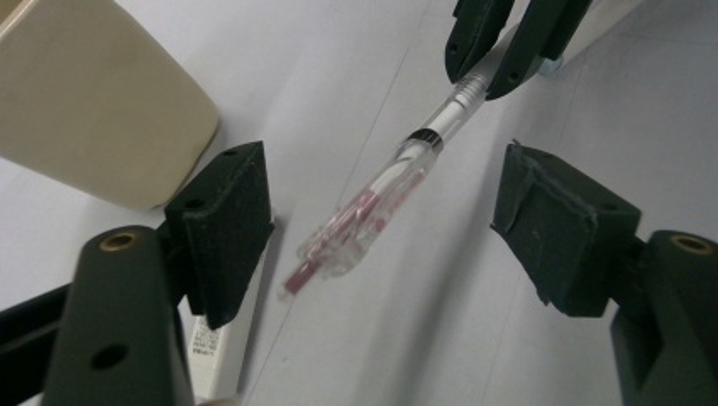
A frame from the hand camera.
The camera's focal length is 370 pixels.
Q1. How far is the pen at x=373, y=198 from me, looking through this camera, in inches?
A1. About 4.3 in

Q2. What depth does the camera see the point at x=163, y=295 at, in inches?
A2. About 2.5 in

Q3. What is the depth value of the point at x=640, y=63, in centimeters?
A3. About 17.7 cm

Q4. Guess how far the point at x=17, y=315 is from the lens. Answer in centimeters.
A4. About 6.6 cm

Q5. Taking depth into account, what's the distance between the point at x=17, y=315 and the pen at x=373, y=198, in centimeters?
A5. About 8.2 cm

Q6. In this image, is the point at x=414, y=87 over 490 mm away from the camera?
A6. No

